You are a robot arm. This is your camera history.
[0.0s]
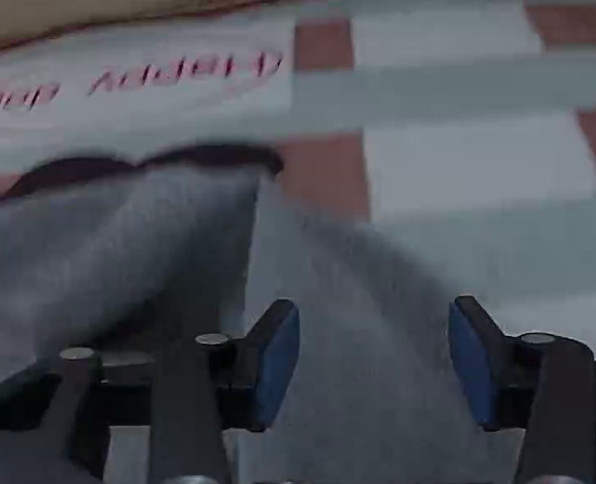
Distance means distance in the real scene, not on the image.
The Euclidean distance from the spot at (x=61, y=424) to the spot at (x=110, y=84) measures 41.8 cm.
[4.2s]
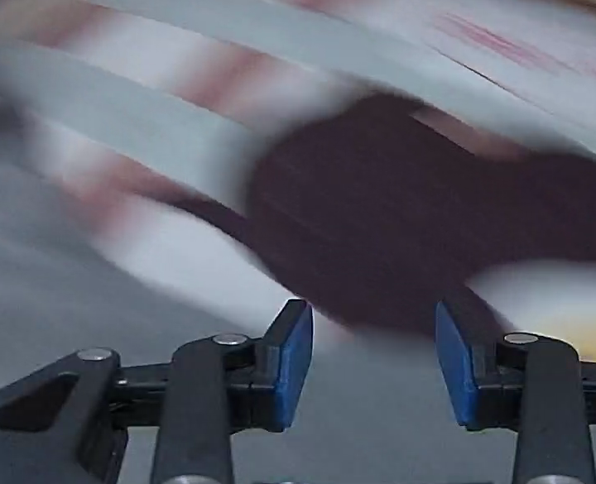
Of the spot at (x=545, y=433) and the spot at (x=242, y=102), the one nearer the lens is the spot at (x=545, y=433).
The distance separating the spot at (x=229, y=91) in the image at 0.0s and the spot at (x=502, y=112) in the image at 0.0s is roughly 19.3 cm.
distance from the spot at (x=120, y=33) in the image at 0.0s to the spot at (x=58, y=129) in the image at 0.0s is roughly 11.4 cm
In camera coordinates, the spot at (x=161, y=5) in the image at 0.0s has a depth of 51.4 cm.
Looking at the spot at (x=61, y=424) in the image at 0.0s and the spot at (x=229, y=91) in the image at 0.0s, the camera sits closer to the spot at (x=61, y=424) in the image at 0.0s.
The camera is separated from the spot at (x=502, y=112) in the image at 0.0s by 41.0 cm.
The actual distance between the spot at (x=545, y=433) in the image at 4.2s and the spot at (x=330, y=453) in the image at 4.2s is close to 23.0 cm.
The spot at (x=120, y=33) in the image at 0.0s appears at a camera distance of 49.1 cm.
